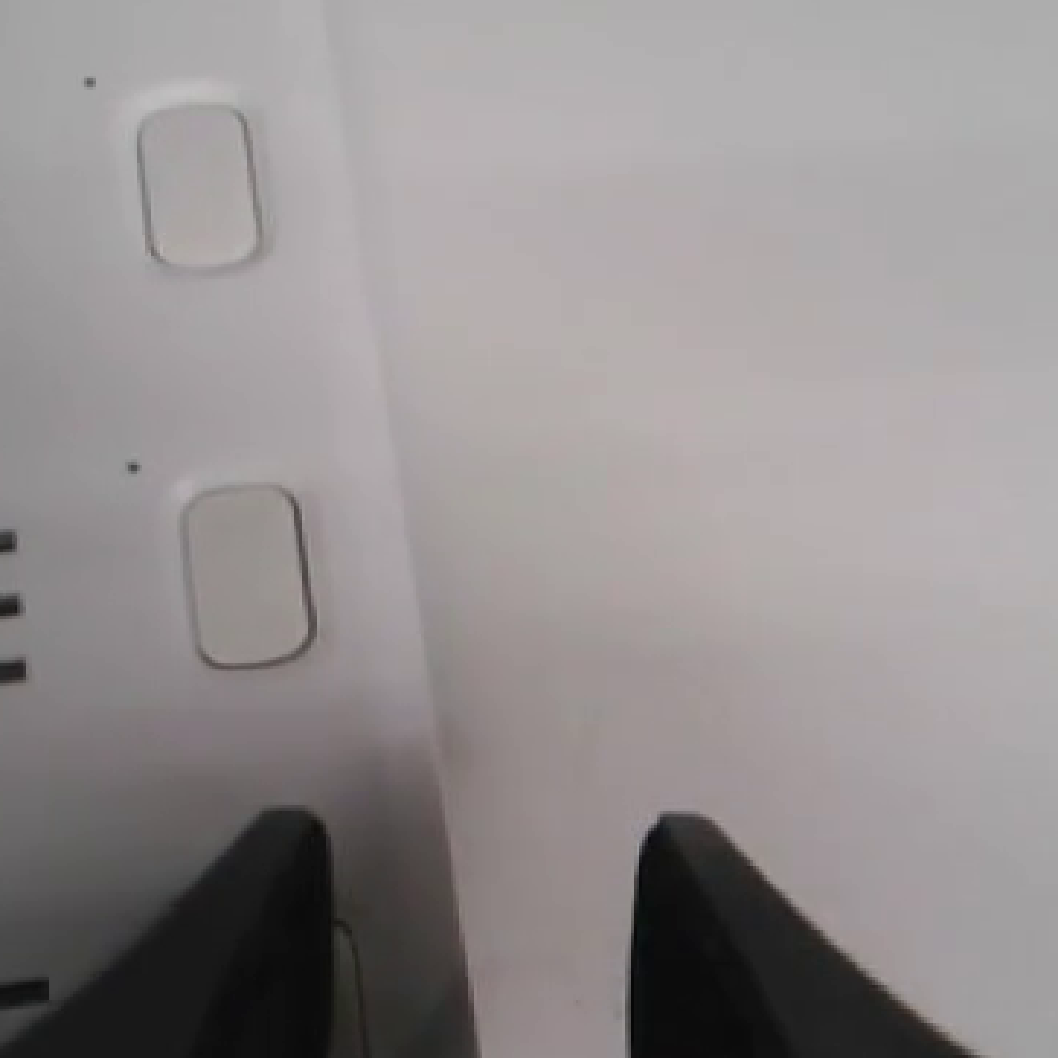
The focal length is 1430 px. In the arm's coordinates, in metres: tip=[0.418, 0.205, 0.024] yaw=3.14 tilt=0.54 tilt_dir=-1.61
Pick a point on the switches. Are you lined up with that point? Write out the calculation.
Switches: at (353, 1007)
Where the gripper would land: (474, 977)
Gap right in the image: about -0.012 m
Gap up in the image: about -0.002 m
Image right, in the arm's axes = (cos(yaw), sin(yaw)) = (cos(3.14), sin(3.14)) = (-1.000, 0.002)
Image up, in the arm's axes = (-sin(yaw), cos(yaw)) = (-0.002, -1.000)
Move = gap right * image right + gap up * image up = -0.012 * (-1.000, 0.002) + (-0.002) * (-0.002, -1.000) = (0.012, 0.002) m
New position = tip + move = (0.418, 0.205) + (0.012, 0.002) = (0.430, 0.207) m
Length of the move = sqrt(0.012^2 + 0.002^2) = 0.012 m
Lined up (within 0.02 m)? 0.012 < 0.02, so yes
